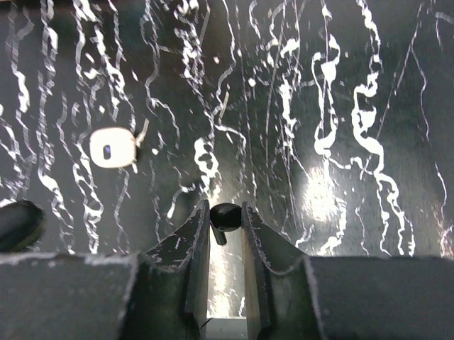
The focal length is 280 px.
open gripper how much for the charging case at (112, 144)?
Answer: roughly 5.5 cm
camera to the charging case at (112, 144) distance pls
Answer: roughly 31.3 cm
